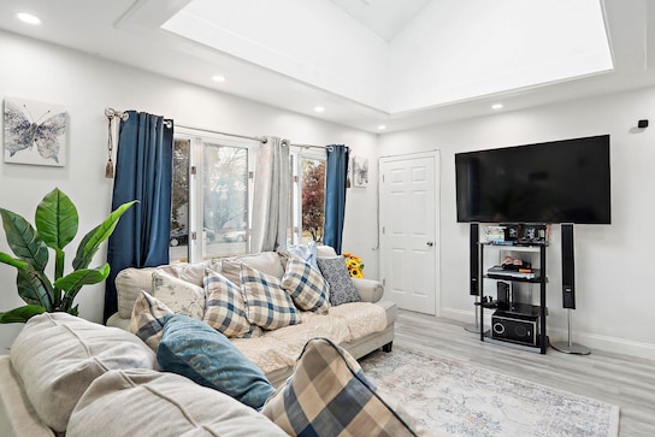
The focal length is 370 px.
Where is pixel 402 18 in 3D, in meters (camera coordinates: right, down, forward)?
(0.85, -2.26, 4.29)

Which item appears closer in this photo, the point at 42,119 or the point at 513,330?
the point at 42,119

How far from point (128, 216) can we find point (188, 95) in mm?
1198

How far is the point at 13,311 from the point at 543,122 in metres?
4.77

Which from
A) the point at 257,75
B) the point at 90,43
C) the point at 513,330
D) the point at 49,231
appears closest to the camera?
the point at 49,231

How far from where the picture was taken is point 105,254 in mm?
2783

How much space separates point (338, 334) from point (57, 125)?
2454mm

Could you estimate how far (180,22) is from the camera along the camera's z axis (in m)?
2.51

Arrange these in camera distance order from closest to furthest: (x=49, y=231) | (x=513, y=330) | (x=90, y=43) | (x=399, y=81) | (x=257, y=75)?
(x=49, y=231) → (x=90, y=43) → (x=257, y=75) → (x=513, y=330) → (x=399, y=81)

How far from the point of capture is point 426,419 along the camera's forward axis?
7.81 feet

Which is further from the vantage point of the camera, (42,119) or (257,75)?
(257,75)

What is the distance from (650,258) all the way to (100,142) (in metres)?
4.80

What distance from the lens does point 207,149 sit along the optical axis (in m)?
3.49

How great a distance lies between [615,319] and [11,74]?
531cm

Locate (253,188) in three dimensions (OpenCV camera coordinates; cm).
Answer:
(-76, -31, 383)

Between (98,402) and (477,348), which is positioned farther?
(477,348)

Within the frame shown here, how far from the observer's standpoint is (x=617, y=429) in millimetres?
2275

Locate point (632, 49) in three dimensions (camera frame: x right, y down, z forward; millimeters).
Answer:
(2178, -1200, 2701)

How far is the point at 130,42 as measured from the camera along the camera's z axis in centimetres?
254

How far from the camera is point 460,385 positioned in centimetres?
285

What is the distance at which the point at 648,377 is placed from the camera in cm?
303

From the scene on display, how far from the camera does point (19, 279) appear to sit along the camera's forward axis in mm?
2100

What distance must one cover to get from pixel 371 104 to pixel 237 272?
2.44m
